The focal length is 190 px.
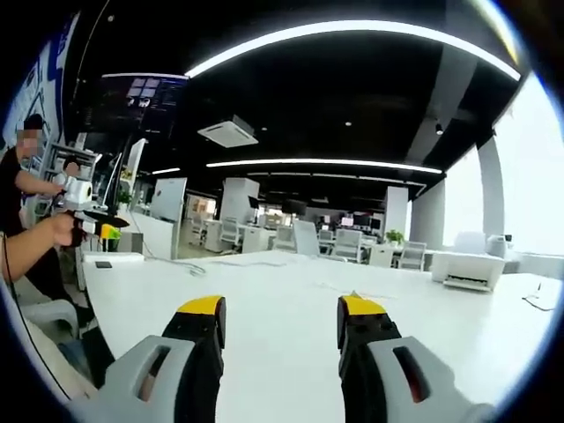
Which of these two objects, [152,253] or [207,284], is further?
[152,253]

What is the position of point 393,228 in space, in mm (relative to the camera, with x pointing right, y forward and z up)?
(3270, 4726, -431)

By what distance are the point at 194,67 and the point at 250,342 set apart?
2.48 metres

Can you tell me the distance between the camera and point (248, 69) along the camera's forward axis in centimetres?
180.5

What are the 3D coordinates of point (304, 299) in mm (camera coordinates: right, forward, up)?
(61, 454, -226)

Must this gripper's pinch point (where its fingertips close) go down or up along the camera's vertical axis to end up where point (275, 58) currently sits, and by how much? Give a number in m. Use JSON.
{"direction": "up", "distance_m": 1.870}

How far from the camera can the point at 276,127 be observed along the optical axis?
3244 millimetres

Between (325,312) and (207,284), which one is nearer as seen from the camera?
(325,312)

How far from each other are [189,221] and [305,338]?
5015mm

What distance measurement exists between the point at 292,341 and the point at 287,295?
218mm

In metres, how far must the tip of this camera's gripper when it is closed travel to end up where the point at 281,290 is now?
0.41

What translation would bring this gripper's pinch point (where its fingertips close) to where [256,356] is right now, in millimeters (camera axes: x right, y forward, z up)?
(-46, 70, -140)

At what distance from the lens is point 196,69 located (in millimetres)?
1496

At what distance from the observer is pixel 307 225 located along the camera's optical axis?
178.9 centimetres

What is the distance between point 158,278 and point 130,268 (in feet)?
0.34

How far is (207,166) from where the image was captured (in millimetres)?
4639

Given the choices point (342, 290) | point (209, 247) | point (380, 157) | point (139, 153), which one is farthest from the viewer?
point (209, 247)

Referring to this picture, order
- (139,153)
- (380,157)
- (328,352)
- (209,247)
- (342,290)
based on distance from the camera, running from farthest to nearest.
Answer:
1. (209,247)
2. (380,157)
3. (139,153)
4. (342,290)
5. (328,352)

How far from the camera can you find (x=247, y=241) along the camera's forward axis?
3.84m

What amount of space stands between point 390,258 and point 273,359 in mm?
3144

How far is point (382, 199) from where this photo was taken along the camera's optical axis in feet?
16.21

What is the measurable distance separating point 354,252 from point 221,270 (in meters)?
2.79

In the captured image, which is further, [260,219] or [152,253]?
[260,219]

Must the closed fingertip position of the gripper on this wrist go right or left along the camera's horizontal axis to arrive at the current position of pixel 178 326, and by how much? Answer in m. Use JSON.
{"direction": "left", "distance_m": 0.059}

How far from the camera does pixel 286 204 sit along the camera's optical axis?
4.62m

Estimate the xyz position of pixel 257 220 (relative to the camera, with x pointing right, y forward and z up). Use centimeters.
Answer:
(-65.1, 505.9, -18.6)

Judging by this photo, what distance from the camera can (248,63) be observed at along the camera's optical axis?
1.71m
